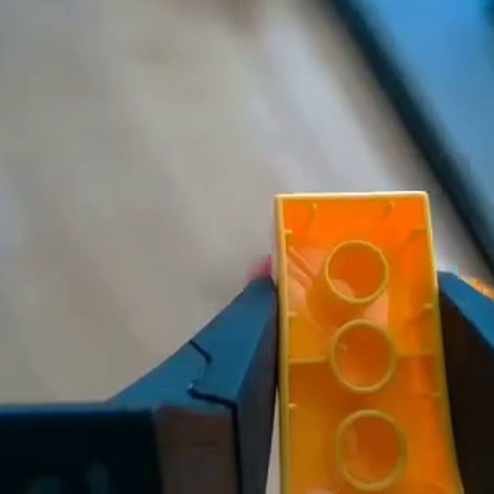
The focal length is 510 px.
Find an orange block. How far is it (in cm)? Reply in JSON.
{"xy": [365, 423], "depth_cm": 8.9}
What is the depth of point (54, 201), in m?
0.23
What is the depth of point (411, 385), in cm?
9.1
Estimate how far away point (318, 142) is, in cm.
33.4
